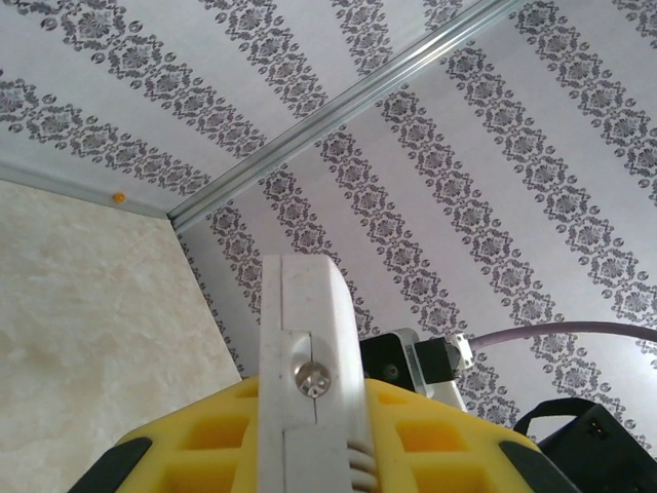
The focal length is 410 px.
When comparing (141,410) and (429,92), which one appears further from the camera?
(429,92)

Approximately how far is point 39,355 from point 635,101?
2.881 ft

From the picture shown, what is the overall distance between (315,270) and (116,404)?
0.459 m

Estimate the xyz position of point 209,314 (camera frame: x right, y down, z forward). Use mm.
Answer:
(-196, 114, 710)

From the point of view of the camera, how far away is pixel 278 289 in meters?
0.072

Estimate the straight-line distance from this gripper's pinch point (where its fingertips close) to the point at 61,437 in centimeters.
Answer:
38.9

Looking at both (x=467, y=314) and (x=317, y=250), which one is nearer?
(x=467, y=314)

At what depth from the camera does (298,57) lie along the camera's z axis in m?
0.601

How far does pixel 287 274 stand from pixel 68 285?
0.491 meters

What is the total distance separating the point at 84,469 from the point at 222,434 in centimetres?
39.9

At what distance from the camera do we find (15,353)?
0.372 metres

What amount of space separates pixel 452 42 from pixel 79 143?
2.050 feet

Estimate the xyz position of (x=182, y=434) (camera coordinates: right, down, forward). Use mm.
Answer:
(-23, 30, 65)

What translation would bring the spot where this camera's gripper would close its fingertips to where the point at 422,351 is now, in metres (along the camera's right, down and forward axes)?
(0.054, 0.021, 0.126)

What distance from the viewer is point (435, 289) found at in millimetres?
690

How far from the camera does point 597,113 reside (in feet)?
2.116

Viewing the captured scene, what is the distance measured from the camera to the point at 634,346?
603 mm

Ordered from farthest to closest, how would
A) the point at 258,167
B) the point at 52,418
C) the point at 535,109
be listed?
the point at 258,167 > the point at 535,109 > the point at 52,418

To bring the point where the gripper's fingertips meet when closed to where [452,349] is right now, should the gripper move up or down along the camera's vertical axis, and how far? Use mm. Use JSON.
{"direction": "down", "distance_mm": 21}

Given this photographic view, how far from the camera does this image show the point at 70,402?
0.393 m

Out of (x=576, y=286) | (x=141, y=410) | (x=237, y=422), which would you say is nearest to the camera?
(x=237, y=422)

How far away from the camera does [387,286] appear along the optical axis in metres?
0.714

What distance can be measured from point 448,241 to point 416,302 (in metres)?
0.117

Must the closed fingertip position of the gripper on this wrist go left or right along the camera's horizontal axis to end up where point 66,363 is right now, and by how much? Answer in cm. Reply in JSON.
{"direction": "left", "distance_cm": 26.4}

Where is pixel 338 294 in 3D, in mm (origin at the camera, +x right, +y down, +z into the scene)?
(3, 8, 73)

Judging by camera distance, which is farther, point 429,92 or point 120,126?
point 429,92

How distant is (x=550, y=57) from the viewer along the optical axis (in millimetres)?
672
